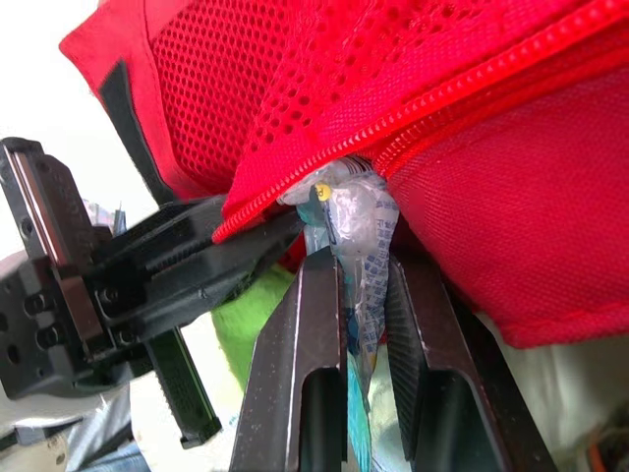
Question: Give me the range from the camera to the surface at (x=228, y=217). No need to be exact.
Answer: 0.10 m

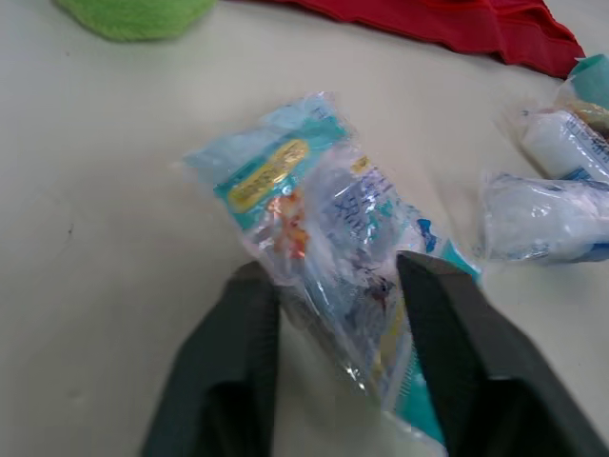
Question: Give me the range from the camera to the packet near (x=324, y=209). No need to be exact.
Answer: 0.10 m

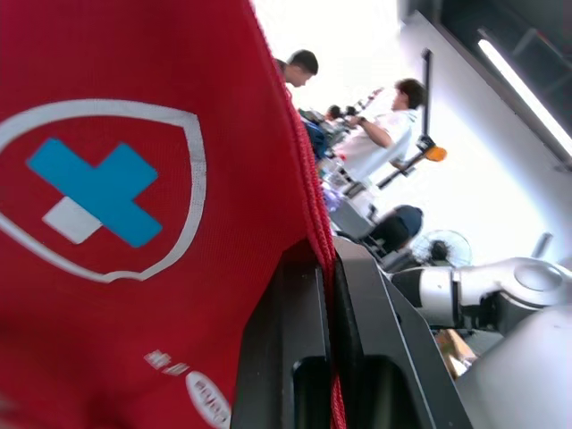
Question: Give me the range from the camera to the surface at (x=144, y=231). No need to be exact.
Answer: 0.12 m

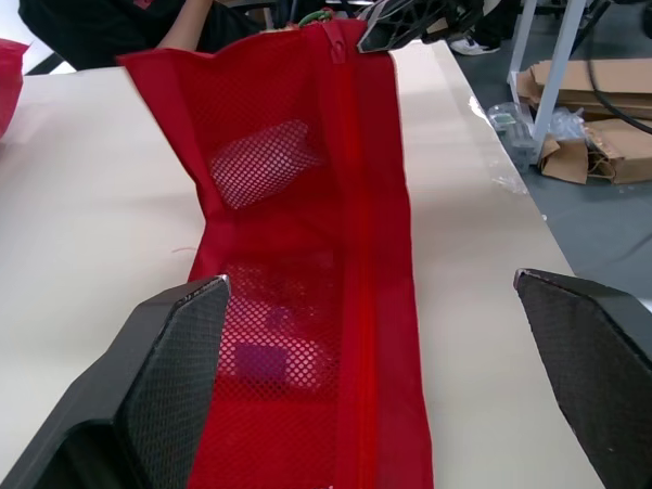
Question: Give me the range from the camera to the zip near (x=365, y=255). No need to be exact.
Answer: 0.32 m

